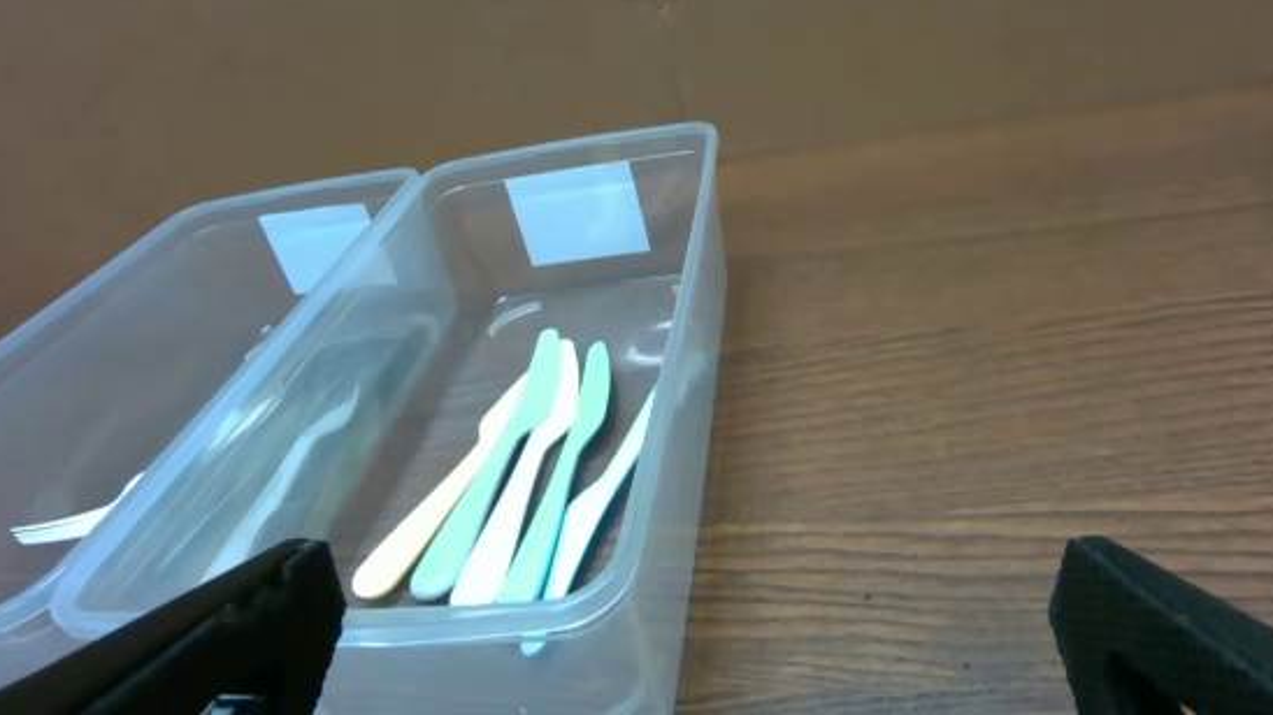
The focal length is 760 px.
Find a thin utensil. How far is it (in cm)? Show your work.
Position in the image: (382, 572)
Endpoints: (360, 597), (513, 413)
Size in pixels = √((513 - 360)² + (597 - 413)²) = 239 px
True size ≈ 11.4 cm
Distance from the camera = focal length × true size / size in pixels = 760 × 11.4 / 239 = 36.3 cm
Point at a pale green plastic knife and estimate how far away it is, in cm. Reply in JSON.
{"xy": [444, 560], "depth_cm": 32.9}
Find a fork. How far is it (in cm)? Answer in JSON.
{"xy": [56, 530], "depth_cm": 39.4}
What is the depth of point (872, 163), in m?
0.581
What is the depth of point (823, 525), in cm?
31.3
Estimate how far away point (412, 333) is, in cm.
44.7
